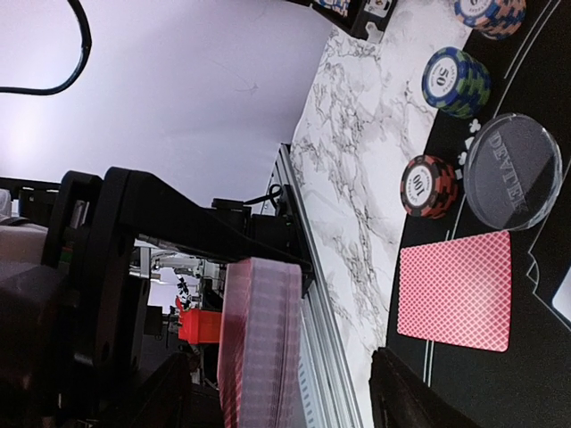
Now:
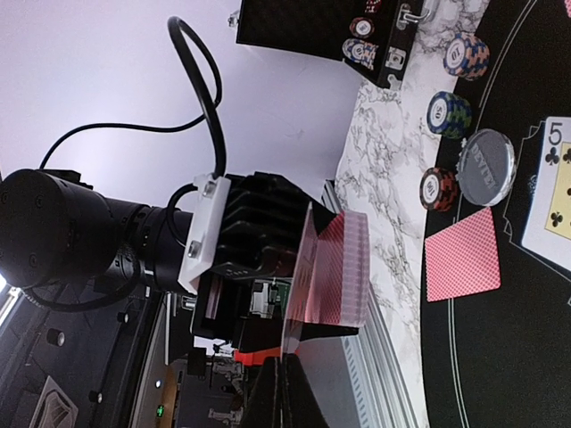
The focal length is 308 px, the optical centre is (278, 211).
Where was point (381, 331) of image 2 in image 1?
[335, 342]
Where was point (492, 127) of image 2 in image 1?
[527, 113]
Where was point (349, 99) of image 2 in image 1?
[314, 52]
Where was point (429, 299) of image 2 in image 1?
[400, 330]
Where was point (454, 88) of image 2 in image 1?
[464, 47]
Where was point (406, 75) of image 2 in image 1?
[390, 25]
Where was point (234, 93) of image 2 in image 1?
[177, 38]
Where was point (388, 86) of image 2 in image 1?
[365, 36]
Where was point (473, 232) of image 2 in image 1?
[476, 261]
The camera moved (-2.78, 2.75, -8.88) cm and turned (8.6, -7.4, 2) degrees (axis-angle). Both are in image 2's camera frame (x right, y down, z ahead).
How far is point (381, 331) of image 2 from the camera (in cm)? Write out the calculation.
Match in image 1: (335, 342)
Lens distortion: too large to triangulate
Depth ~ 35.0 cm
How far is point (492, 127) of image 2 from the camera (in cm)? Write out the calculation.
Match in image 1: (527, 113)
Lens distortion: too large to triangulate
Depth ~ 19.7 cm
